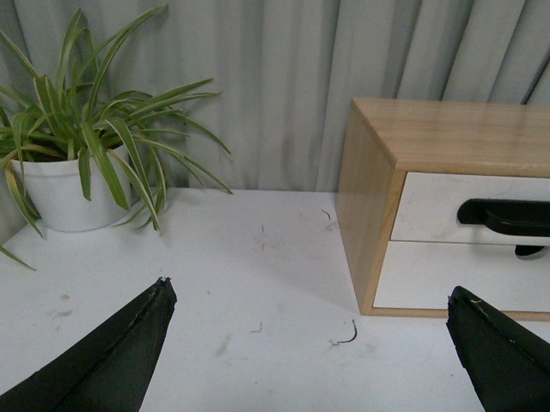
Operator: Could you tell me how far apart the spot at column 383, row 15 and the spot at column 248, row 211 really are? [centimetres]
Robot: 38.9 centimeters
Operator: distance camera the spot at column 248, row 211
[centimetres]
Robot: 64.3 centimeters
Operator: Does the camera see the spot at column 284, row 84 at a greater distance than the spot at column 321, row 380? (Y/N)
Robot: Y
